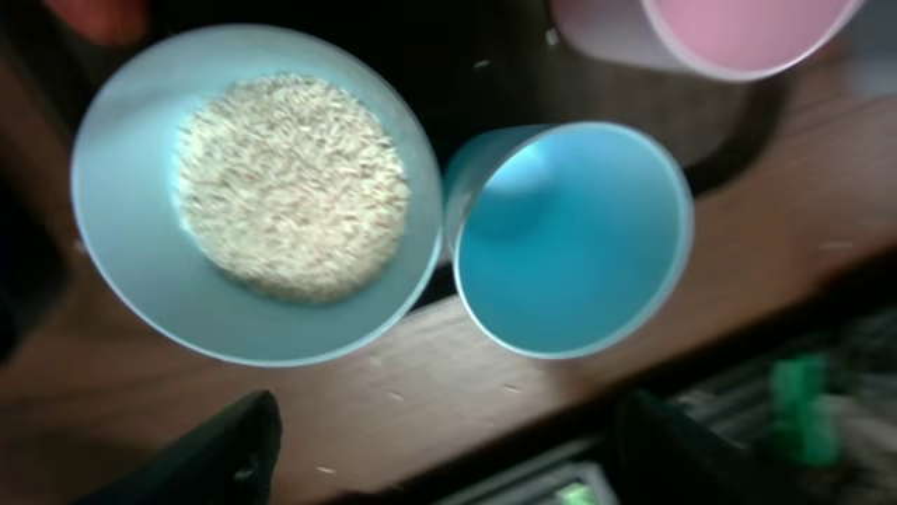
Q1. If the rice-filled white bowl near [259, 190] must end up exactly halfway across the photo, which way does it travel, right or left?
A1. Right.

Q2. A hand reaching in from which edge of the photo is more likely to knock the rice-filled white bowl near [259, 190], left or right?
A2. Left.

